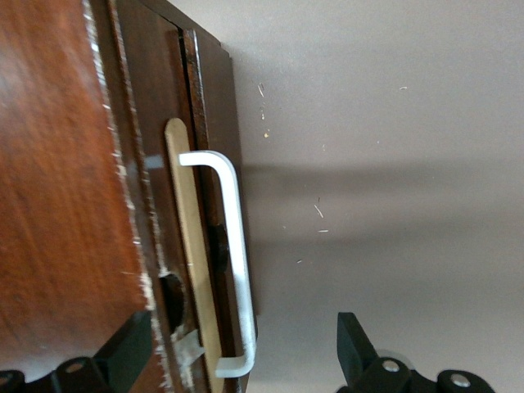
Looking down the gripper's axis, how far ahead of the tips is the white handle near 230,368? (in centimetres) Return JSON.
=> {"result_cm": 4.8}
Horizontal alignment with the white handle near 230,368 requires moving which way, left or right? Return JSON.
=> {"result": "left"}
